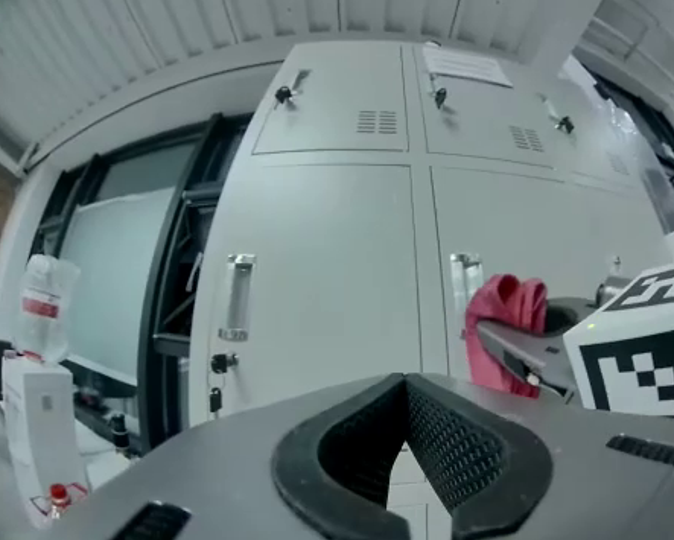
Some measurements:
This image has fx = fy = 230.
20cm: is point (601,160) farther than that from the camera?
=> Yep
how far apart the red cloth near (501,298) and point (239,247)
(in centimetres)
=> They're about 32.1cm apart.
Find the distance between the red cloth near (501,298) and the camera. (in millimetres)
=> 165mm.
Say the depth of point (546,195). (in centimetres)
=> Around 26.3cm.
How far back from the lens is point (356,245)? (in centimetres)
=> Its depth is about 29.1cm.
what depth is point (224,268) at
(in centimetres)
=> 31.3cm or so.
